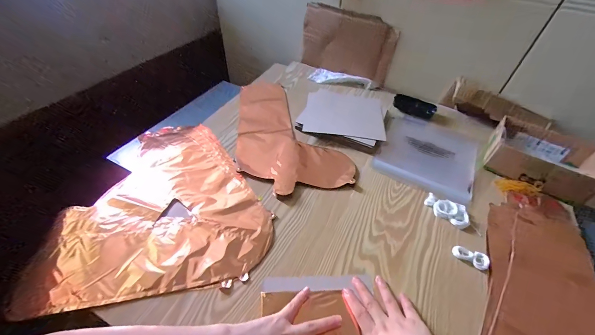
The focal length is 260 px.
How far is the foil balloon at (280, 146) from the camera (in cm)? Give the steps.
Opposite edges: (242, 88), (336, 188)
Physical size ~ 33.5 cm
Apparent size = sqrt((336 - 242)**2 + (188 - 88)**2) = 137 px
Distance from the camera = focal length * physical size / apparent size = 260 * 33.5 / 137 = 63.6 cm
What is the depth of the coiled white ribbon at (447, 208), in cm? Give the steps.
Opposite edges: (425, 199), (470, 224)
Physical size ~ 9.6 cm
Apparent size = sqrt((470 - 425)**2 + (224 - 199)**2) = 51 px
Distance from the camera = focal length * physical size / apparent size = 260 * 9.6 / 51 = 48.9 cm
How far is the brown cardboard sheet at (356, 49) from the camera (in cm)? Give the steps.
Opposite edges: (303, 27), (394, 54)
Physical size ~ 28.0 cm
Apparent size = sqrt((394 - 303)**2 + (54 - 27)**2) = 95 px
Distance from the camera = focal length * physical size / apparent size = 260 * 28.0 / 95 = 76.6 cm
